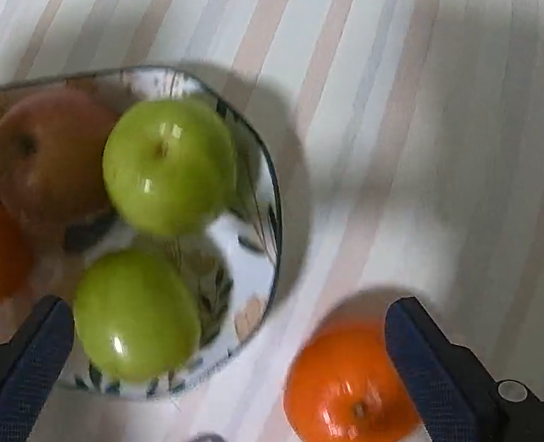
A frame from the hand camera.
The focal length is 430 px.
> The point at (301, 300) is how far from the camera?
8.1 in
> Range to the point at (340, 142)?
8.2 in
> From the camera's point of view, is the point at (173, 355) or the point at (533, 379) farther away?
The point at (533, 379)
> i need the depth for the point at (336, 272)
8.1 in
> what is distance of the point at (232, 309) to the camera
7.5 in
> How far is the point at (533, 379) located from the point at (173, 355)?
7.4 in
